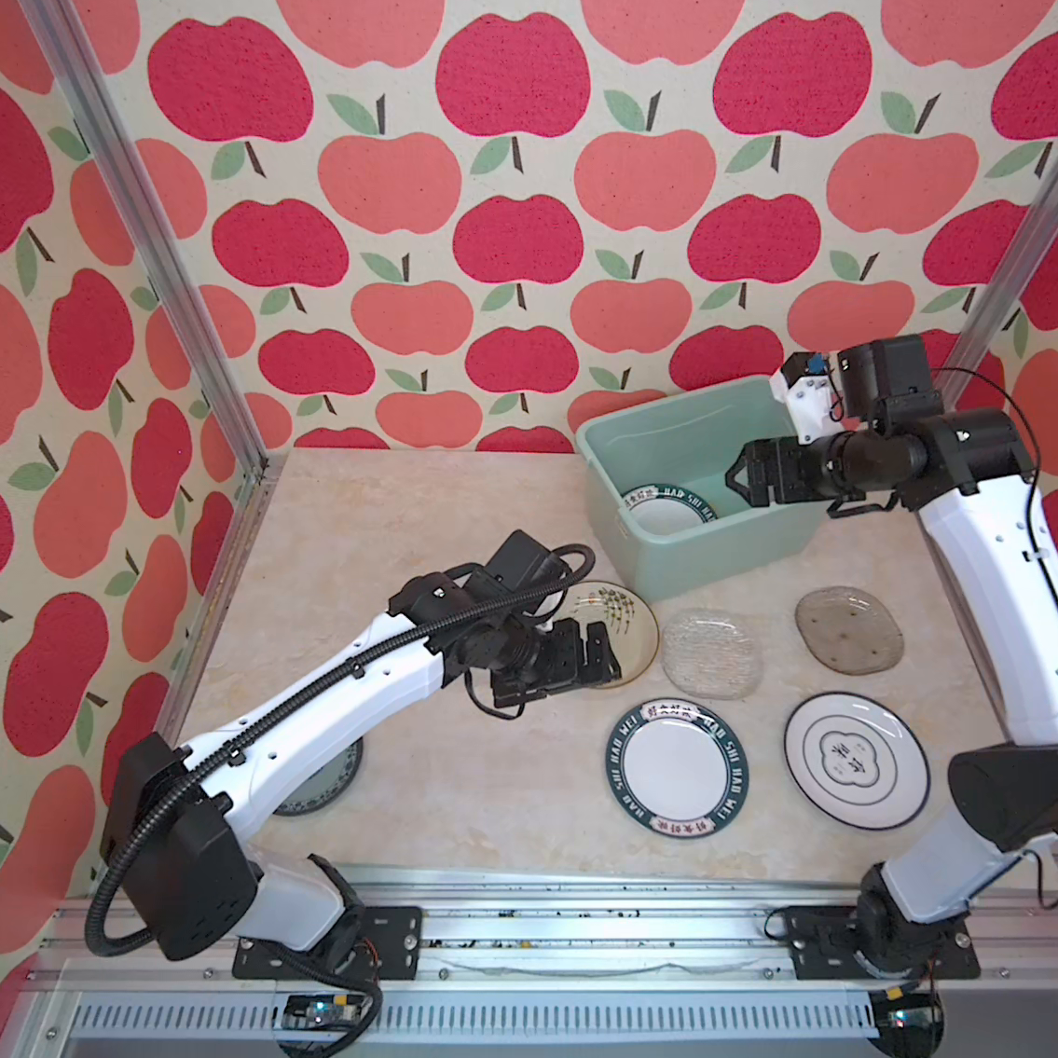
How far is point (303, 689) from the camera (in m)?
0.470
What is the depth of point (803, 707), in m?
0.913
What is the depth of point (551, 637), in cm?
69.4
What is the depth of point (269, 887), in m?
0.516
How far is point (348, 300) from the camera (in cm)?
103.4
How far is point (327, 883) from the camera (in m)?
0.653
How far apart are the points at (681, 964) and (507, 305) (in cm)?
89.6
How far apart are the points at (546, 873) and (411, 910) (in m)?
0.160
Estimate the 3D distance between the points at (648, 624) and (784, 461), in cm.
40.3
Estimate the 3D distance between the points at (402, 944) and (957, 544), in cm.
69.0
